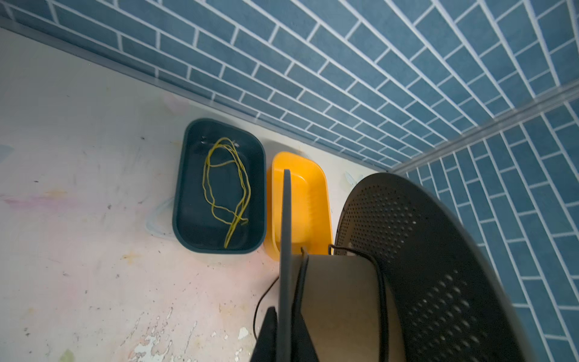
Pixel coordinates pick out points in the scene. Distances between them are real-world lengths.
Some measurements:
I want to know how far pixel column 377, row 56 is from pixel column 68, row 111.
0.588 m
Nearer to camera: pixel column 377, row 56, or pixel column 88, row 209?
pixel column 88, row 209
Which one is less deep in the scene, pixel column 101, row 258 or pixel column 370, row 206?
pixel column 370, row 206
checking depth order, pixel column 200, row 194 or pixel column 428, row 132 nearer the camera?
pixel column 200, row 194
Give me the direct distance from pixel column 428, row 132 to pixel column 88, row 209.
0.890 m
